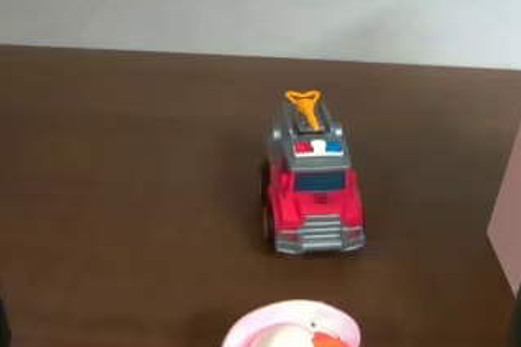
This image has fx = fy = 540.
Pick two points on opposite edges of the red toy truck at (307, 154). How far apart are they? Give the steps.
Actual size ~ 10.8 cm
Endpoints: (303, 95), (314, 250)
Apparent size = sqrt((314 - 303)**2 + (250 - 95)**2) = 155 px
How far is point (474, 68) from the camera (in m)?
0.611
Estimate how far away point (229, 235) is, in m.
0.361
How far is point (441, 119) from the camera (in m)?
0.509
